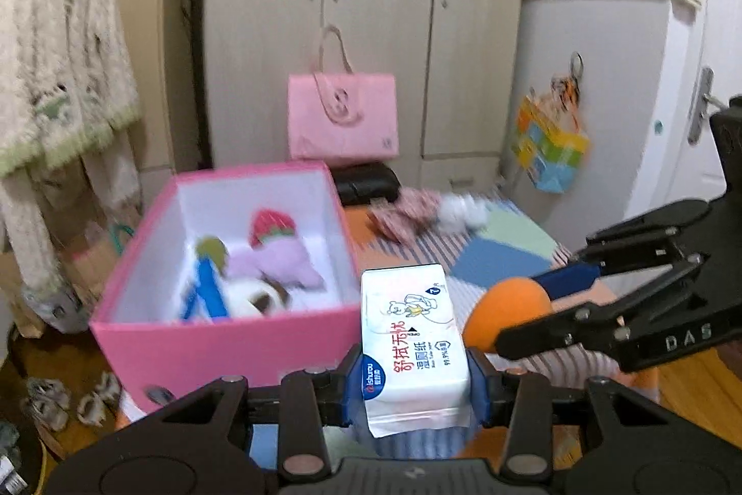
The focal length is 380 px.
### Relative position in the image: is the white tissue pack at (415, 361) right or left of the pink box at (148, 347)?
Right.

### On the screen, to get to the pink box at (148, 347), which vertical direction does the pink tote bag at (341, 117) need to take?
Down.

### Does the white tissue pack at (415, 361) have a width above 100mm?
No.

### Determine whether the pink tote bag at (341, 117) is down or up from the white tissue pack at (415, 361) in the image.
Up.

### Camera-relative depth: does the pink box at (148, 347) move closer or farther to get to the pink tote bag at (341, 117)?
Farther.

### quick depth q: does the white tissue pack at (415, 361) need to go farther from the cam or closer to the cam to get to the pink tote bag at (341, 117)?
Farther.

